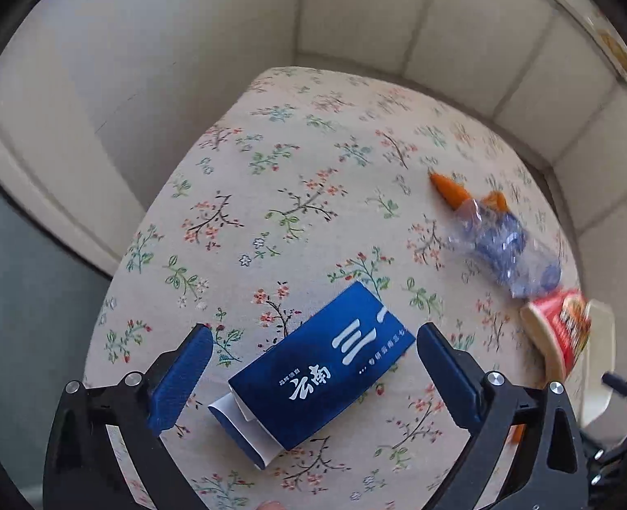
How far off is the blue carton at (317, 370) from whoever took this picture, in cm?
Somewhere near 13.1 centimeters.
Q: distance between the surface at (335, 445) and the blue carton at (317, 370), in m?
About 0.076 meters apart.
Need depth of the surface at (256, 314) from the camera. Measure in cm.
Roughly 17.9 centimeters from the viewpoint.
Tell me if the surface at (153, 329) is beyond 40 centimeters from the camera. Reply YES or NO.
NO
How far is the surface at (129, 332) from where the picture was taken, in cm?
It's 15.6 centimeters away.
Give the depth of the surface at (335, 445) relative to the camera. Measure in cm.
It's 14.4 centimeters away.
